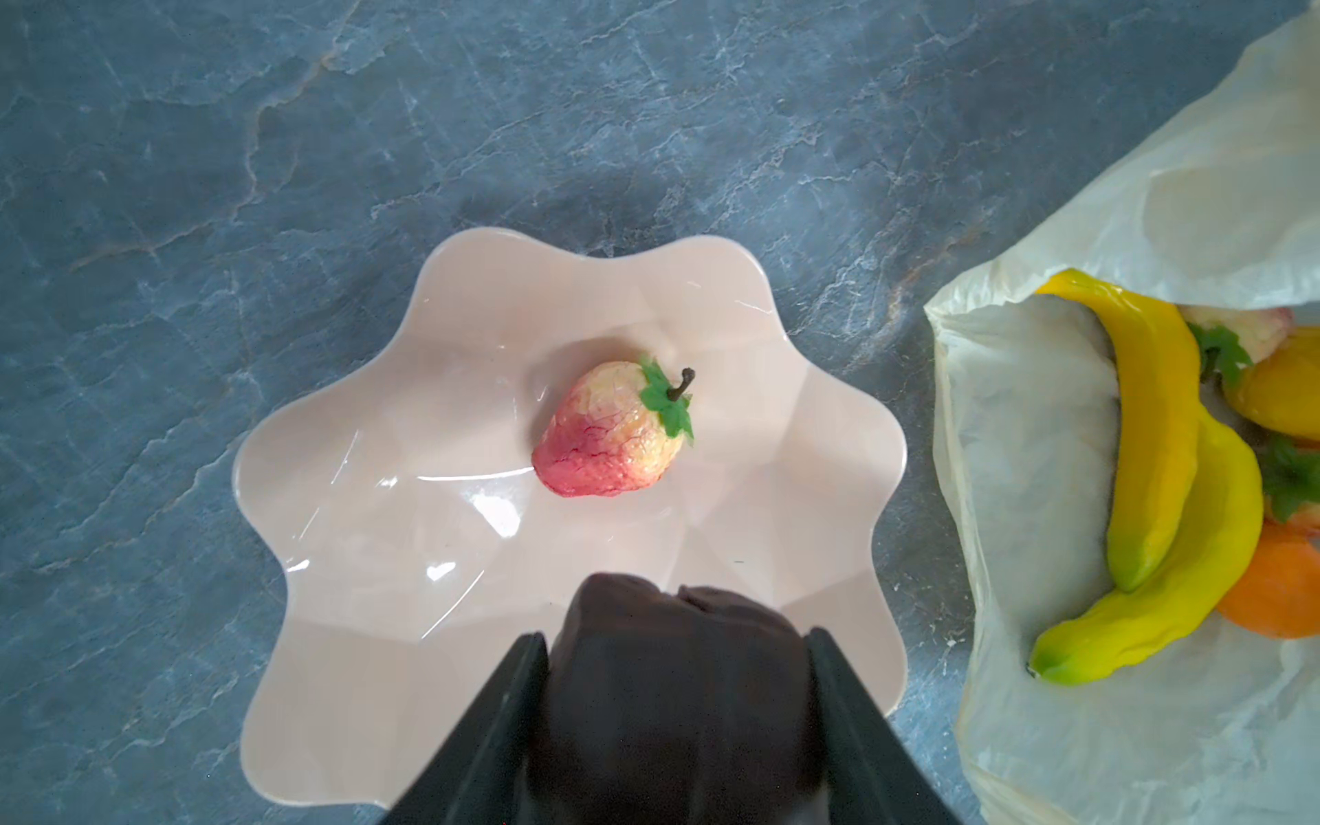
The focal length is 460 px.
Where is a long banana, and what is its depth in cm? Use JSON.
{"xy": [1157, 353], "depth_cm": 26.1}
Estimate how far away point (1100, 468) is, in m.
0.283
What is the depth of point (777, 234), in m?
0.249
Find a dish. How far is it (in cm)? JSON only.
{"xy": [410, 522], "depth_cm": 19.5}
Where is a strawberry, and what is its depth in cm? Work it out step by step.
Pixel: (621, 422)
Edges: (546, 429), (691, 426)
Span in the image = sqrt((691 - 546)^2 + (429 - 426)^2) = 145 px
True span ≈ 6.0 cm
Distance = focal length * true span / span in the image = 460 * 6.0 / 145 = 19.0 cm
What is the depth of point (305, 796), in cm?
15.5
